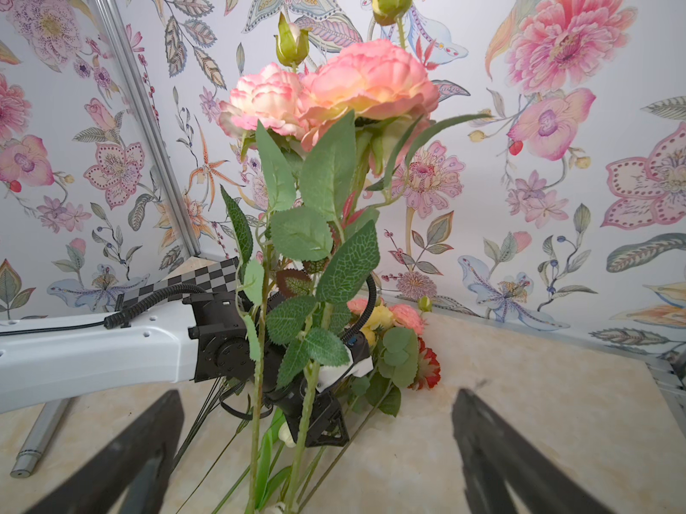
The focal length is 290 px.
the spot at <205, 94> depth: 25 inches
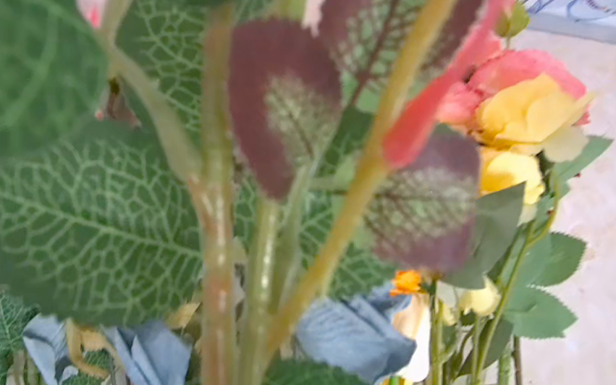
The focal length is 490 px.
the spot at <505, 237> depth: 11 inches
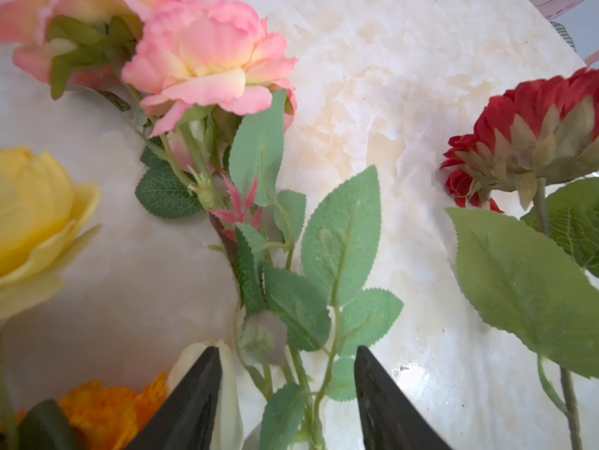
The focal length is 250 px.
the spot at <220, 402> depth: 4 inches
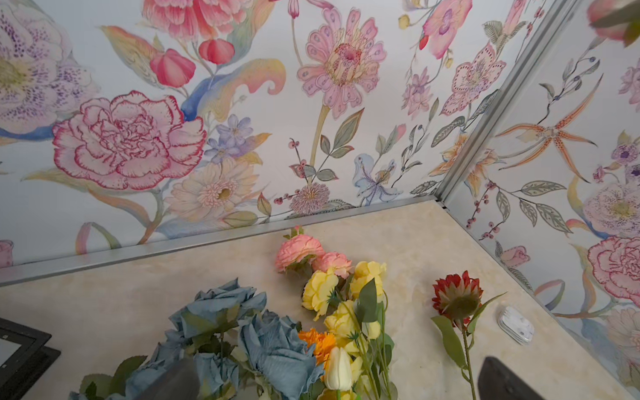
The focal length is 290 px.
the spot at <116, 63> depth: 12 inches
